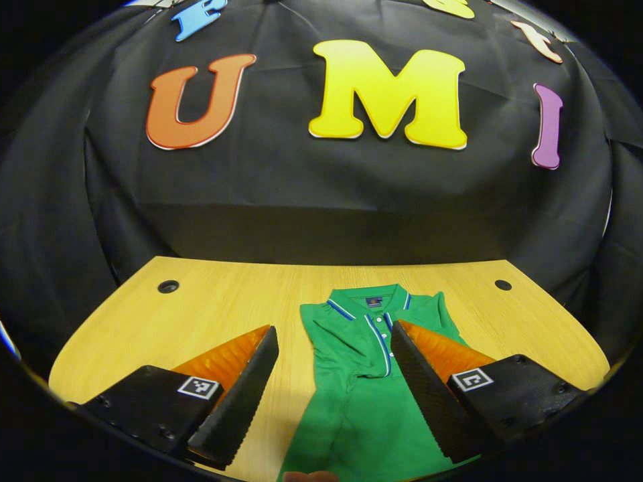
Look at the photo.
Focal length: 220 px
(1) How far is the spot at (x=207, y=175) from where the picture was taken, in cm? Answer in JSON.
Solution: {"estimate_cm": 39}
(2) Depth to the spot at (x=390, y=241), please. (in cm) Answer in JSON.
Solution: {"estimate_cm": 46}
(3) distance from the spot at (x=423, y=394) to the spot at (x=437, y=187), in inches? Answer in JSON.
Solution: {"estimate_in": 17}
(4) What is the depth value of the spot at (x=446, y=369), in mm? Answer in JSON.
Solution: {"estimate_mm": 74}
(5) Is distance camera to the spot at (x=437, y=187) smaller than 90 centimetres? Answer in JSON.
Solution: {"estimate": true}
